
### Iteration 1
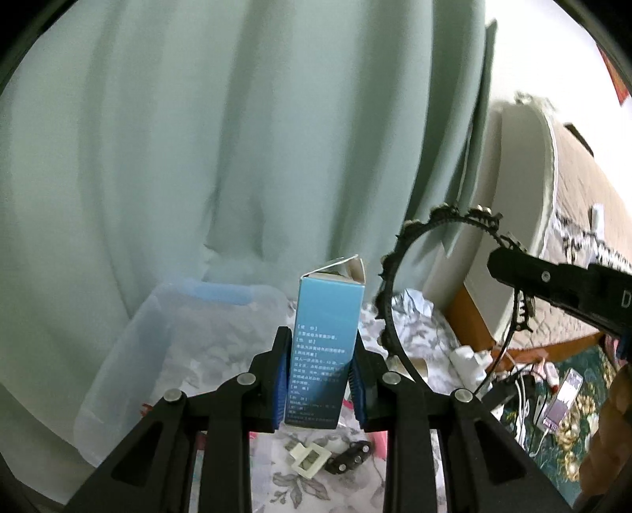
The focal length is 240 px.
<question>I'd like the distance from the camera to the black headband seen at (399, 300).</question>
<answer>20.0 in</answer>

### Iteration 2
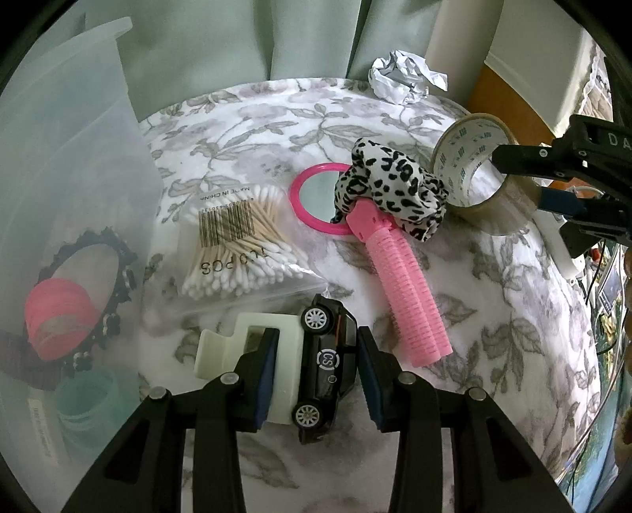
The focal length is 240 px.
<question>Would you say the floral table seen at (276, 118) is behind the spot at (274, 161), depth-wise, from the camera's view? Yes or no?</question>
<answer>Yes</answer>
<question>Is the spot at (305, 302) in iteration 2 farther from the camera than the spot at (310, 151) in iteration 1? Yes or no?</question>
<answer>No</answer>
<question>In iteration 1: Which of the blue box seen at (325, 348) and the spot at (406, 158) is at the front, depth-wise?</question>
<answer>The blue box seen at (325, 348)</answer>
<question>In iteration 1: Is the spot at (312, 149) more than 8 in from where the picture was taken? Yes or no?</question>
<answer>Yes</answer>
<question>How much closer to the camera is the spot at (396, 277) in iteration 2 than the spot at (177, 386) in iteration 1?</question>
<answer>8.3 in</answer>
